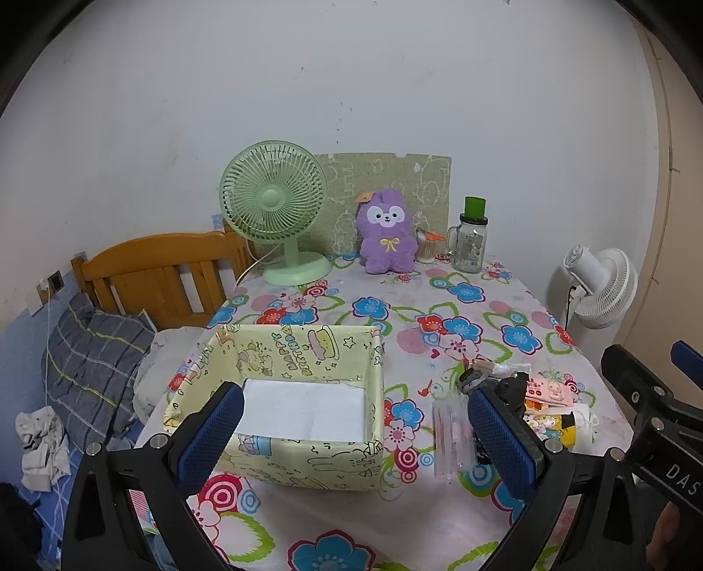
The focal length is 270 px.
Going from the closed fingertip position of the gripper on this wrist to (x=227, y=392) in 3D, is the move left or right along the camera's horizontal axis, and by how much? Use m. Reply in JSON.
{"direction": "left", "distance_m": 0.049}

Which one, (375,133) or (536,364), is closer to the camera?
(536,364)

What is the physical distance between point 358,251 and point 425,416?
21.80 inches

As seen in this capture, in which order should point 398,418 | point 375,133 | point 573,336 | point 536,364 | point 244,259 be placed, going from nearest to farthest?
point 398,418
point 536,364
point 375,133
point 244,259
point 573,336

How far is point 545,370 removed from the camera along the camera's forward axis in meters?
0.341

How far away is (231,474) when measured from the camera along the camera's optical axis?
0.752ft

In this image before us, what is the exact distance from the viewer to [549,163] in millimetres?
586

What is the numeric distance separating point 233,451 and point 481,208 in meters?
0.654

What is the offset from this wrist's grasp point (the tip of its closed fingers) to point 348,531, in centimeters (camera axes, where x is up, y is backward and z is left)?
(-17.4, -5.7, 0.5)

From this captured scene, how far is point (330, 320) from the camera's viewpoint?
0.490 meters

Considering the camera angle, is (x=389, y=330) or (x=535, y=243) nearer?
(x=389, y=330)

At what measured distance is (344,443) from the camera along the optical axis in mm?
179

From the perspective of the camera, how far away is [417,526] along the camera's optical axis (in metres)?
0.187

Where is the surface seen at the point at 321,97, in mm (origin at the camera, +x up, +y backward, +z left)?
(538, -536, 83)

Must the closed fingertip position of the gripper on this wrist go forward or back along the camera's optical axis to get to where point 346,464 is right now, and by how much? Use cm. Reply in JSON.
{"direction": "forward", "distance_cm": 5.4}

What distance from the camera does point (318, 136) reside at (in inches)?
23.49

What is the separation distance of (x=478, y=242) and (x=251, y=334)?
0.549 metres

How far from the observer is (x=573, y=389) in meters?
0.298

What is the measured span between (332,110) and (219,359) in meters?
0.634

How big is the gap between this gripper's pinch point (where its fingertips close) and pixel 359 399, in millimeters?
203

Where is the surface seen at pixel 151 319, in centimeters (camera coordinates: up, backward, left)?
(-5.1, -84.9, 80.0)

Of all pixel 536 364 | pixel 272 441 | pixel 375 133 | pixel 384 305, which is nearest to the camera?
pixel 272 441

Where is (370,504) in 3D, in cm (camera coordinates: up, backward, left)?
(-19.3, -21.2, -1.6)

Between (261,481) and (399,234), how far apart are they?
0.566 meters

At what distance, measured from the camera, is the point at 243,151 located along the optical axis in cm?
41.8

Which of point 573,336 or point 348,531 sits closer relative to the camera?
point 348,531

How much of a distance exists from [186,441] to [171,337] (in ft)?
2.276
